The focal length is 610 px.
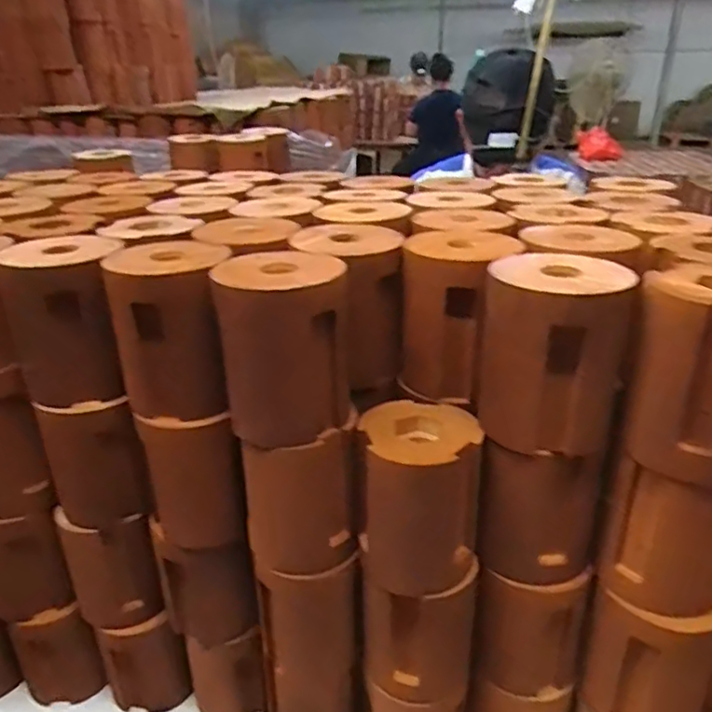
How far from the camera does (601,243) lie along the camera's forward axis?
40.3 cm

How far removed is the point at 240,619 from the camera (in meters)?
0.470

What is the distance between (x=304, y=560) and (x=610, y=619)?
202mm

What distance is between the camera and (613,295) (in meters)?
0.311

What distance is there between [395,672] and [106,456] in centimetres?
24.9

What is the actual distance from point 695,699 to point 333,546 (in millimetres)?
260

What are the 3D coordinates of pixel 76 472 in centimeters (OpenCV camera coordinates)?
(-19.4, 8.1, 42.2)

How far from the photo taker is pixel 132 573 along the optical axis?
0.472 m

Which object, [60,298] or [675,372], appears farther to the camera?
[60,298]

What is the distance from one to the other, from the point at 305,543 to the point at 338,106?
1.575 metres

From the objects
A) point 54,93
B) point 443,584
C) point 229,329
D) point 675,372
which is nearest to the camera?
point 675,372

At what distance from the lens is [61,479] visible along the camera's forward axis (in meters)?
0.425

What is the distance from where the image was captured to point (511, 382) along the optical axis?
347 millimetres

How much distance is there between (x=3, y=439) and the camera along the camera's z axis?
45.0 centimetres

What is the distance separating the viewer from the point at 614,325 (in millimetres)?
318

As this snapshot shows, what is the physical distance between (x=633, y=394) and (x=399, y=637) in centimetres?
21.9

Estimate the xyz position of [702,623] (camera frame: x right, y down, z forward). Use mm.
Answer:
(207, 160, 362)

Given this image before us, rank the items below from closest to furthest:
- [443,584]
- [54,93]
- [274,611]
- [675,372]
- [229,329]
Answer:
[675,372] < [229,329] < [443,584] < [274,611] < [54,93]

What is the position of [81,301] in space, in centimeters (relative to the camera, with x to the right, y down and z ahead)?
(-17.6, -3.5, 38.8)

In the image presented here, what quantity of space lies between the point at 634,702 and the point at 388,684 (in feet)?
0.530

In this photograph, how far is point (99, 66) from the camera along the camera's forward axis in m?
1.483

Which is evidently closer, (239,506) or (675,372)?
(675,372)

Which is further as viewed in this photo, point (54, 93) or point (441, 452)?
point (54, 93)
